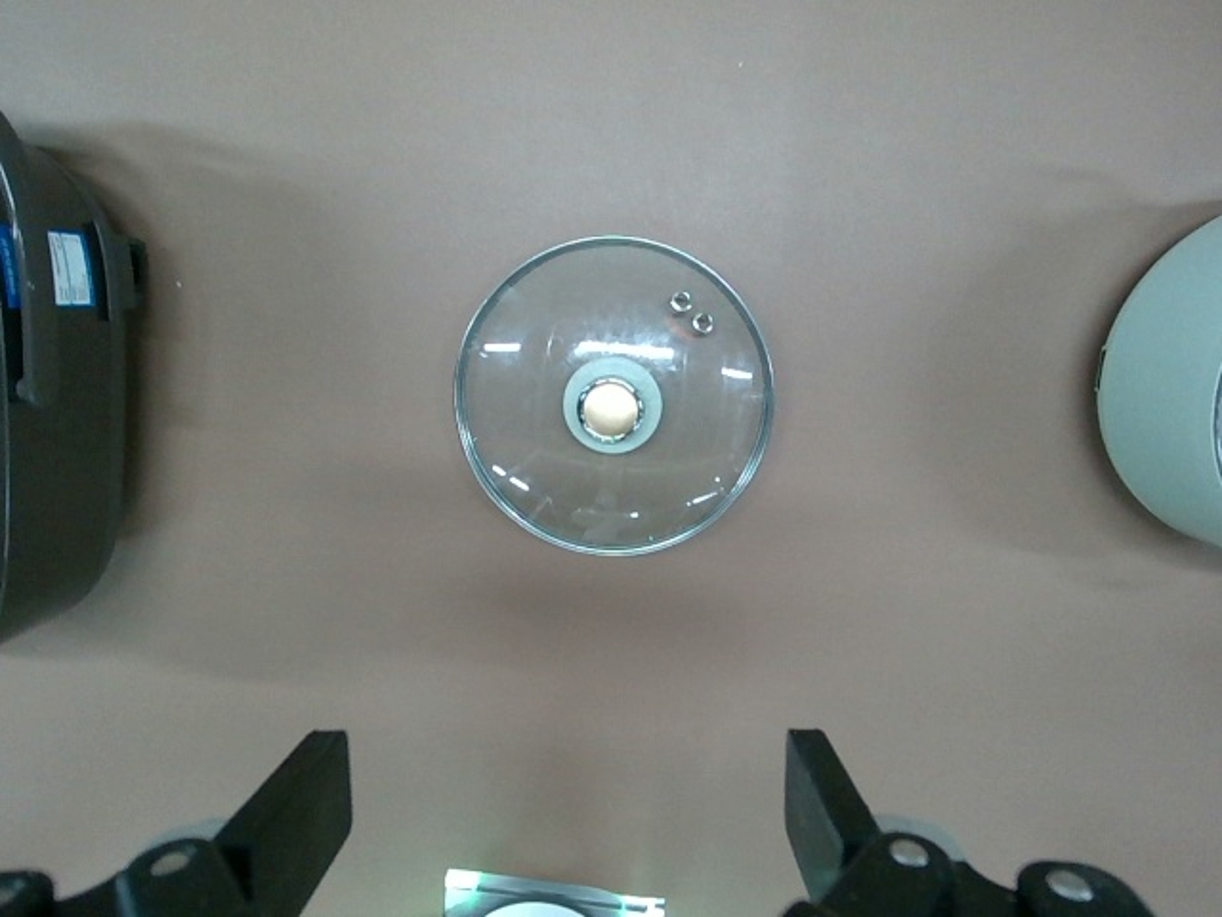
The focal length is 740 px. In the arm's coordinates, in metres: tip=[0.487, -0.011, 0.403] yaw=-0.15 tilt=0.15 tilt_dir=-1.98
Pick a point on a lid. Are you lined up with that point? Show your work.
Lid: pixel (613, 396)
Spot straight below the gripper: (622, 430)
Gap right in the picture ≈ -0.006 m
Gap up in the picture ≈ 0.025 m
Picture right, in the arm's axes = (cos(yaw), sin(yaw)) = (cos(-0.15), sin(-0.15)) = (0.989, -0.149)
Picture up, in the arm's axes = (-sin(yaw), cos(yaw)) = (0.149, 0.989)
Move = gap right × picture right + gap up × picture up = -0.006 × (0.989, -0.149) + 0.025 × (0.149, 0.989) = (-0.002, 0.026) m
Goal = tip + move = (0.487, -0.011) + (-0.002, 0.026) = (0.485, 0.015) m
Distance to move = √((-0.002)² + 0.026²) = 0.026 m
Lined up (within 0.02 m)? 0.026 ≥ 0.02, so no
